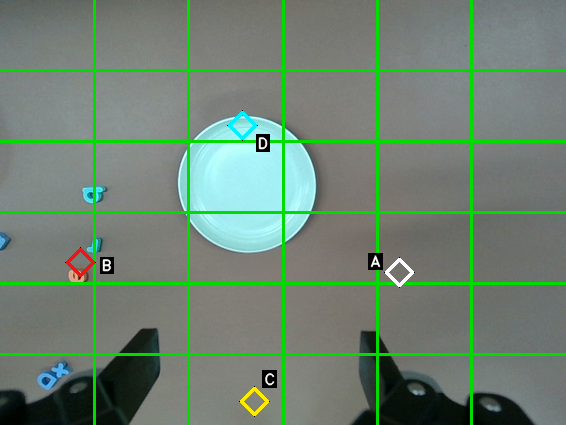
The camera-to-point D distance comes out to 19.0 inches.
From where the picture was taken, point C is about 24.0 inches away.
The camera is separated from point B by 21.8 inches.
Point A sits 21.4 inches from the camera.
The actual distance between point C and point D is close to 18.8 inches.
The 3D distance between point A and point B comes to 20.3 inches.
